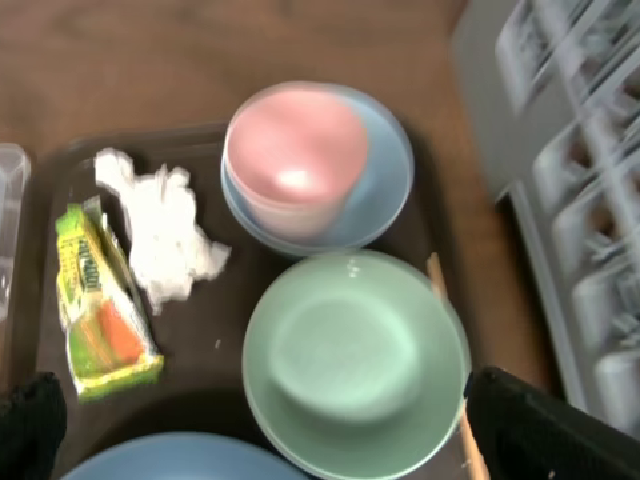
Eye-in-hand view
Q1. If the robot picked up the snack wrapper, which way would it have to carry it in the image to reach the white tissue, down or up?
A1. up

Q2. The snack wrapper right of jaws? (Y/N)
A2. N

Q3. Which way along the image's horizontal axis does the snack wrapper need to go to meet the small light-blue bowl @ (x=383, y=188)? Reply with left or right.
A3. right

